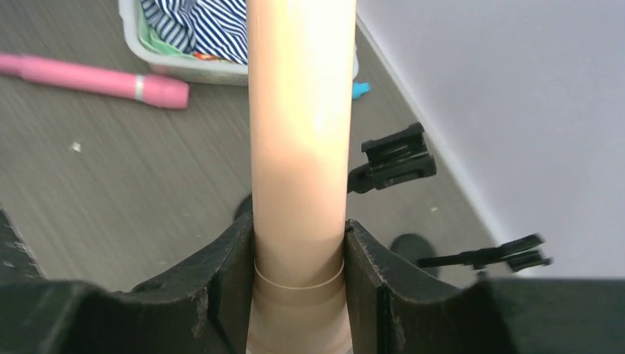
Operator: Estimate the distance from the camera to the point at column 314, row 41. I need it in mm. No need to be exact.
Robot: approximately 93 mm
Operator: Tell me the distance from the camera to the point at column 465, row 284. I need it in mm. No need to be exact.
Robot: approximately 674 mm
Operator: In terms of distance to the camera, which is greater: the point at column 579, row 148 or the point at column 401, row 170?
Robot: the point at column 579, row 148
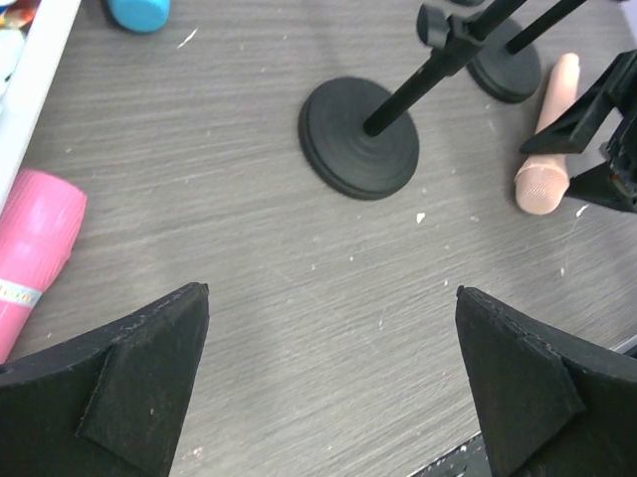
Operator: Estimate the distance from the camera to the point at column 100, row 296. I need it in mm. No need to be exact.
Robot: approximately 270 mm
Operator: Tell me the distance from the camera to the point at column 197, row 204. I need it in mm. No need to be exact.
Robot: approximately 308 mm
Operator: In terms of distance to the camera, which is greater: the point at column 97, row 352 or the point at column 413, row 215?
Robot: the point at column 413, row 215
